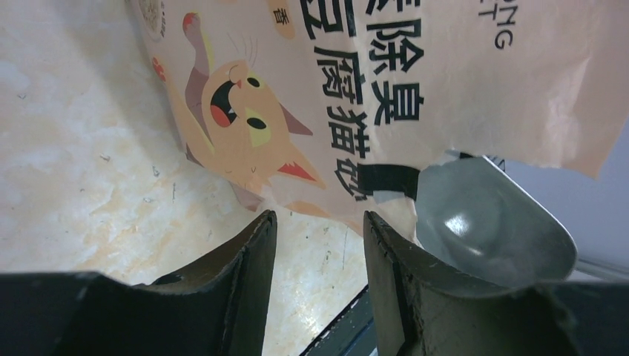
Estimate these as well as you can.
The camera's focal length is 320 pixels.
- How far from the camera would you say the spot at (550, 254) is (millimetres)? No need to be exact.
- 216 mm
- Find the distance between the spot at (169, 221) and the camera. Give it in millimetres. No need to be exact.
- 291 mm
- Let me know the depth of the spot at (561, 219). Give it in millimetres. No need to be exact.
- 746 mm
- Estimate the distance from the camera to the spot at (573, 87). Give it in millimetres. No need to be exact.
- 130 mm
